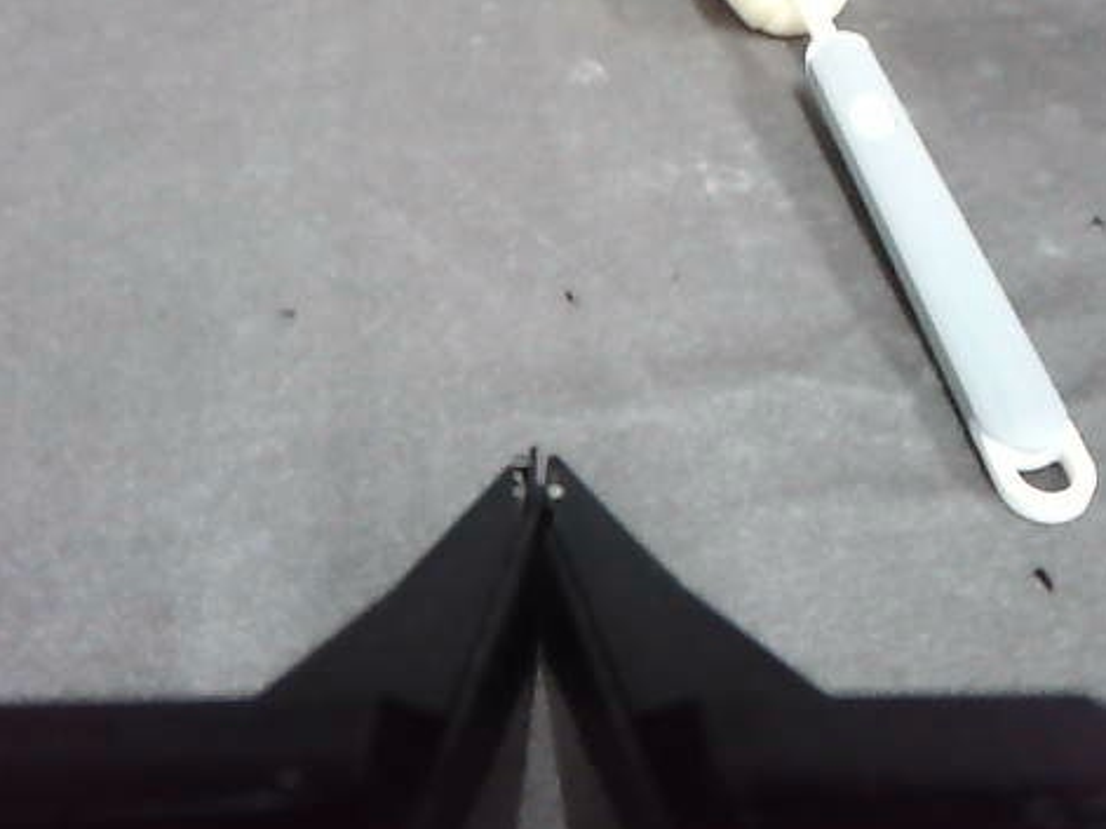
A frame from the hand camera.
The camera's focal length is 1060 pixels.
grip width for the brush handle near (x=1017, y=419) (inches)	0.8
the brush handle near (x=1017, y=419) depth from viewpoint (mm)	229
